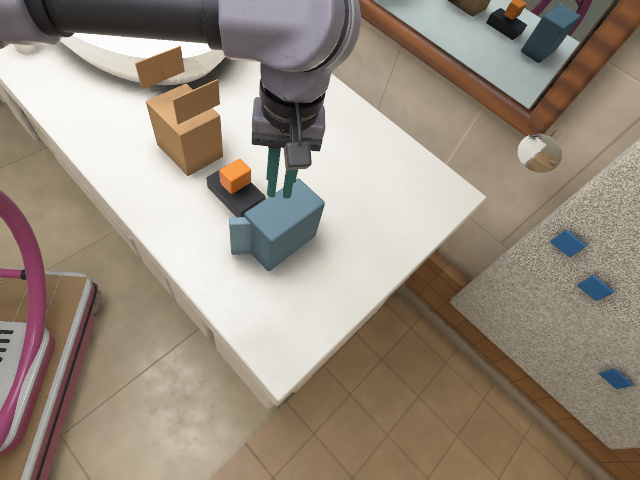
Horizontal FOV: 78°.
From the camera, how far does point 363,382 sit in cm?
159.7

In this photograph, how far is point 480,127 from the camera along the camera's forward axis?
44.48 inches

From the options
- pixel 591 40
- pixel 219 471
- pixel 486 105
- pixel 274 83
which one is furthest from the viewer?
pixel 219 471

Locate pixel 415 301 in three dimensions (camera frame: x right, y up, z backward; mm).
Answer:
(424, -273, -1765)

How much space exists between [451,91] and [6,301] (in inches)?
62.83

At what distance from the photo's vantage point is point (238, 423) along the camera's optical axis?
1.458m

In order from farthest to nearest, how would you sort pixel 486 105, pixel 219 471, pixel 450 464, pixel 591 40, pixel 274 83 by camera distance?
pixel 450 464 → pixel 219 471 → pixel 486 105 → pixel 591 40 → pixel 274 83

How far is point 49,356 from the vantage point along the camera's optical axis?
1.274 meters

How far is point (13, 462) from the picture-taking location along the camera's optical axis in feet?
3.753

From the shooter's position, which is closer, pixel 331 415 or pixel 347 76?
pixel 347 76

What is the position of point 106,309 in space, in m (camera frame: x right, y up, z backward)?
(-0.852, -0.277, -1.587)

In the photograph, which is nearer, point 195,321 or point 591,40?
point 591,40

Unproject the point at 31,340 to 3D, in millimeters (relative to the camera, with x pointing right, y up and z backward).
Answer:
(-883, -308, -1217)

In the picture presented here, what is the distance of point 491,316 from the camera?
1.366 metres

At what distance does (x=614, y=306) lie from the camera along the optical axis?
100.8 centimetres

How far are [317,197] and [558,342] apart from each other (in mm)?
942

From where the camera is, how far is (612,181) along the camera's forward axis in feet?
2.774

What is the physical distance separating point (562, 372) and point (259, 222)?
1139 mm

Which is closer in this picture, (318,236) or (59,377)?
(318,236)

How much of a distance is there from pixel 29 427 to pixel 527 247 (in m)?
1.545

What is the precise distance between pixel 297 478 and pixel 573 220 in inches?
47.36

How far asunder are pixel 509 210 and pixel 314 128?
972 mm

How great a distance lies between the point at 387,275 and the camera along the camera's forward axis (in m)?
0.858
